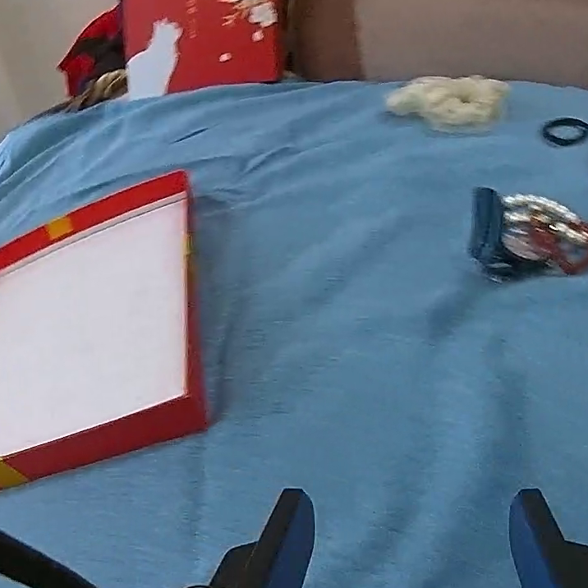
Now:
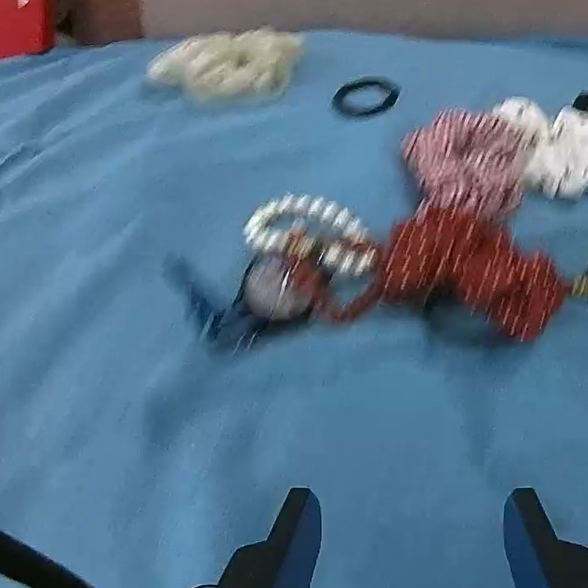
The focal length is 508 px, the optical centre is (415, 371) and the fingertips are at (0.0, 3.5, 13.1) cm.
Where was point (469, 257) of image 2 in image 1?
out of view
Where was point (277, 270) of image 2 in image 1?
[524, 232]
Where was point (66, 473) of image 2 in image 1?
[357, 354]
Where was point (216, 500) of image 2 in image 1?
[484, 375]
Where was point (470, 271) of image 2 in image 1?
out of view
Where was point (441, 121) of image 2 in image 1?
out of view
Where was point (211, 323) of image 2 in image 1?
[477, 265]
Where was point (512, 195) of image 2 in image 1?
out of view
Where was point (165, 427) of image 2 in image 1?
[443, 329]
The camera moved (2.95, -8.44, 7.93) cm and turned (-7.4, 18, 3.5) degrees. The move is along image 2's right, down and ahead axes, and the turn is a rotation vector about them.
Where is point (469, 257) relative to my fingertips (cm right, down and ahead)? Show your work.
Same point in image 1: out of view, so can't triangulate
Depth ≈ 23.5 cm
Right of the camera = (x - centre x) * depth / focal length = (469 - 415) * 23.5 / 508 = 2.5 cm
Down from the camera = (y - centre y) * depth / focal length = (257 - 371) * 23.5 / 508 = -5.3 cm
From the fingertips = (right, down, depth) - fingertips = (2.5, -5.3, 23.5) - (0.0, 3.5, 13.1) = (2.5, -8.8, 10.4) cm
Is that point where the fingertips would close? no
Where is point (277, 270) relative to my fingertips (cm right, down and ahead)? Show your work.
Same point in image 1: (524, 232)
Lens distortion: small
Corrected for the turn = (524, 232) rotated by (7.4, -18, -3.5) degrees = (353, 159)
Parallax in y = 159 - 270 = -111 px
Pixels from centre = 159 - 371 = -212 px
Depth = (focal length * move down - pixels from centre * move ahead) / parallax = (508 * (-8.44) - (-212) * 7.93) / (-111) = (-4287.52 - (-1681.16)) / (-111) = -2606.36 / (-111) = 23.5 cm
Right of the camera ≈ -6.6 cm
Down from the camera ≈ -4.9 cm
From the fingertips = (right, down, depth) - fingertips = (-6.6, -4.9, 23.5) - (0.0, 3.5, 13.1) = (-6.6, -8.4, 10.4) cm
Is that point where the fingertips would close? no
